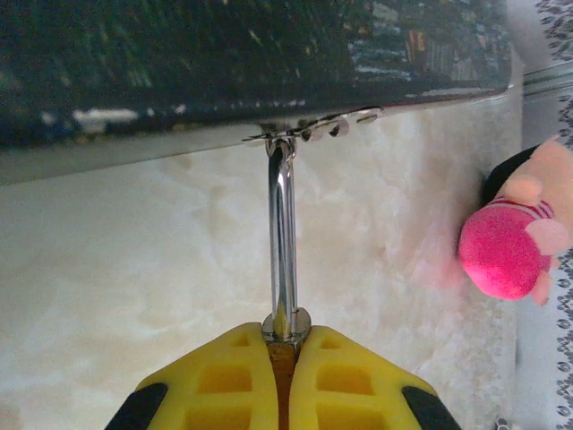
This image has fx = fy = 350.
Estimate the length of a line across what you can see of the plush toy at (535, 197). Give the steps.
Physical size ≈ 16.1 cm
Opposite edges: (490, 295), (560, 144)
Apparent size = √((560 - 490)² + (295 - 144)²) = 166 px
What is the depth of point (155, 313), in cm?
12.7
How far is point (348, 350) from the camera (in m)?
0.08
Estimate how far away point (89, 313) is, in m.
0.11
